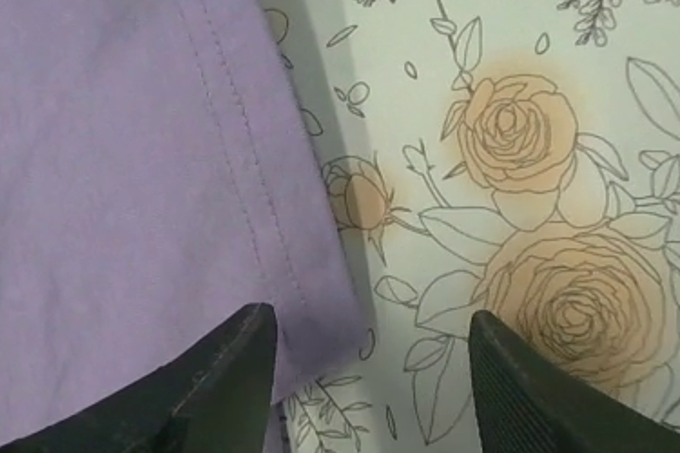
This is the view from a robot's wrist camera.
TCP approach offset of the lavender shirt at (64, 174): 1.4 inches
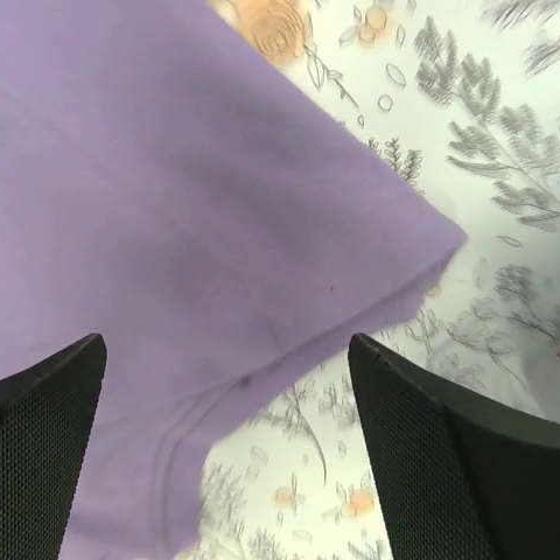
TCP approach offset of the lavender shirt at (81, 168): 3.4 inches
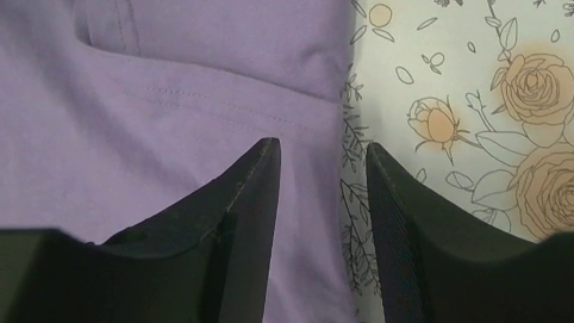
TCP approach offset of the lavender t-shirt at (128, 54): 2.4 inches
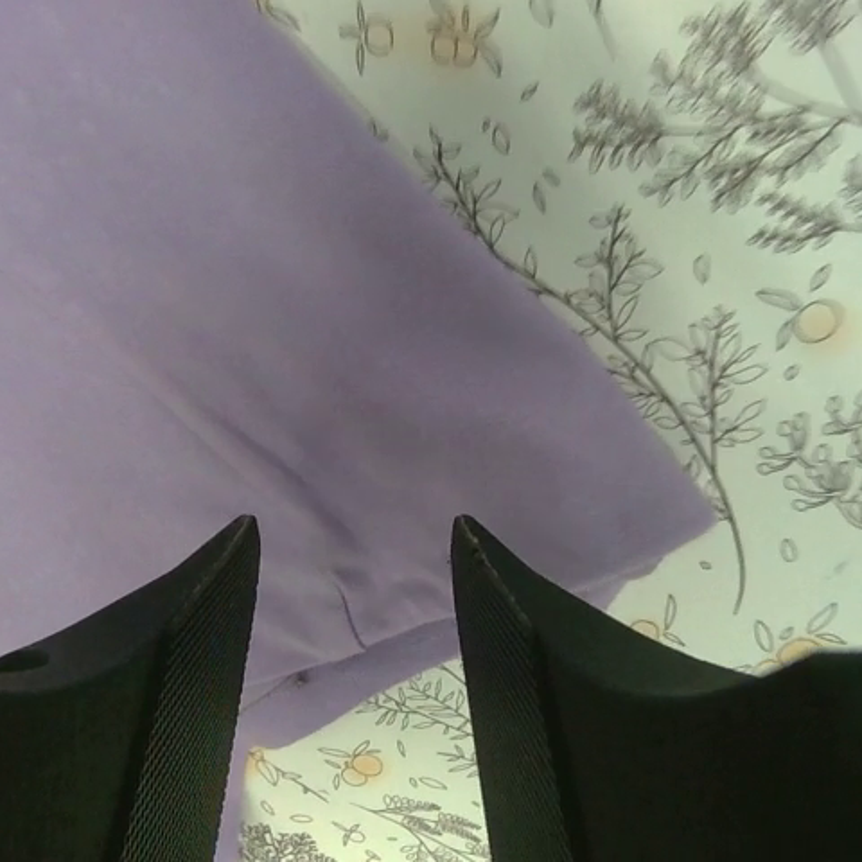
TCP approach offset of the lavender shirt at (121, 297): 1.9 inches
